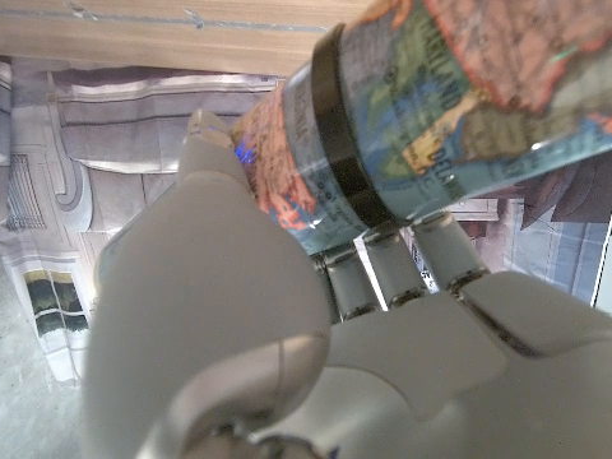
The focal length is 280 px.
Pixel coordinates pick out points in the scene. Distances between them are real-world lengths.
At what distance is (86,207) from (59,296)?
0.967 ft

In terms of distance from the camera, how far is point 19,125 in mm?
770

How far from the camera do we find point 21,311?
0.972 meters

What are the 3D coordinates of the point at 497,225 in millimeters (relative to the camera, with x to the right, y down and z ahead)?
(469, -10, 665)

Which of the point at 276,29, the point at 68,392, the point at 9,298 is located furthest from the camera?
the point at 68,392

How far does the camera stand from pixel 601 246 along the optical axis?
635 mm

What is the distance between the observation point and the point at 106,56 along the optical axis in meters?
0.629

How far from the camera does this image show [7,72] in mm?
743

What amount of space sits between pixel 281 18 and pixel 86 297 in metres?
0.916

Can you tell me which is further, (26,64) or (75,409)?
(75,409)

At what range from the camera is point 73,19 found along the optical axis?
0.433m

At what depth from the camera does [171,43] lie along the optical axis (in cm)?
50.6

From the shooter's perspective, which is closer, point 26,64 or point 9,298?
point 26,64

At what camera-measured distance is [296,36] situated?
1.394 ft

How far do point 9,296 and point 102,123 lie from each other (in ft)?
1.987

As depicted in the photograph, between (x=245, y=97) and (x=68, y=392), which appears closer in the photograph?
(x=245, y=97)

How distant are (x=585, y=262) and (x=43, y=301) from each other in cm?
149.2

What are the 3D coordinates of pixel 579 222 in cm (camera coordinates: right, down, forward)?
(64.9, -1.5, 63.5)

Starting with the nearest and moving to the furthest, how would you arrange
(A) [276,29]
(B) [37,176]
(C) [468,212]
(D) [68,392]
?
(A) [276,29] < (C) [468,212] < (B) [37,176] < (D) [68,392]

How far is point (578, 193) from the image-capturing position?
24.62 inches

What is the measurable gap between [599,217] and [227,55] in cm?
87.5

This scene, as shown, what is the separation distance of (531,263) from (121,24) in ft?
3.056

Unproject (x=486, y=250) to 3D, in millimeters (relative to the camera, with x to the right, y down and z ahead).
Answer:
(448, 48, 677)
